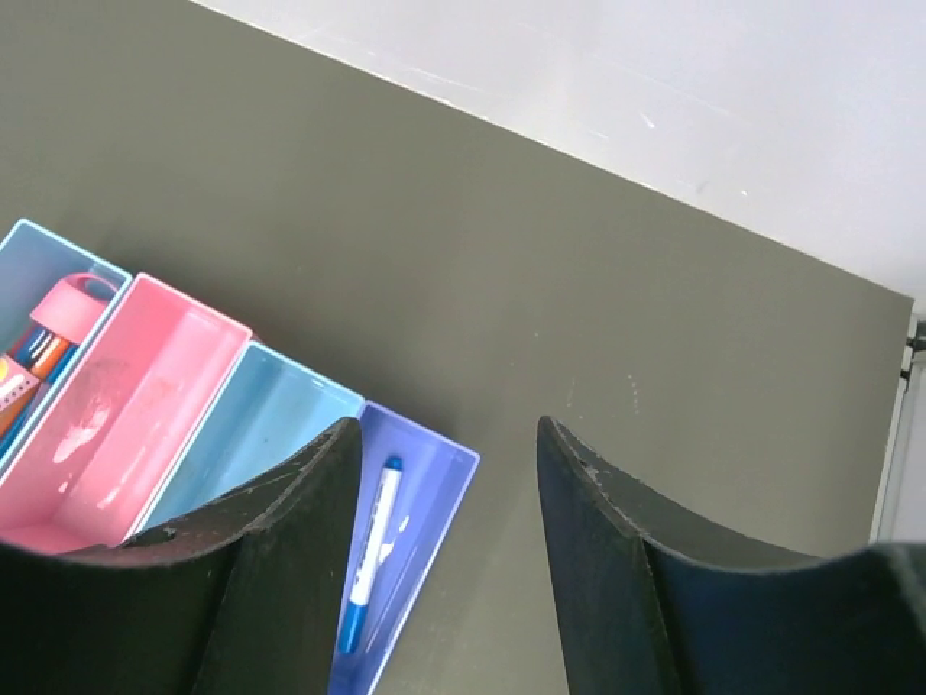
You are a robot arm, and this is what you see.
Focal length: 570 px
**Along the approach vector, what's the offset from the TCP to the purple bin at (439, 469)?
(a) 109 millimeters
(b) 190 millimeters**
(a) 109 millimeters

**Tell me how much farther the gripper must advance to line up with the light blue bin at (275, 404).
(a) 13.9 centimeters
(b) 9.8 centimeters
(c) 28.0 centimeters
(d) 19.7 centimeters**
(a) 13.9 centimeters

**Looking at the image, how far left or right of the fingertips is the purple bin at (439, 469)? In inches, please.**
Left by 0.5 inches.

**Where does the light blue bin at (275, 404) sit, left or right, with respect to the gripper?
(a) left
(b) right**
(a) left

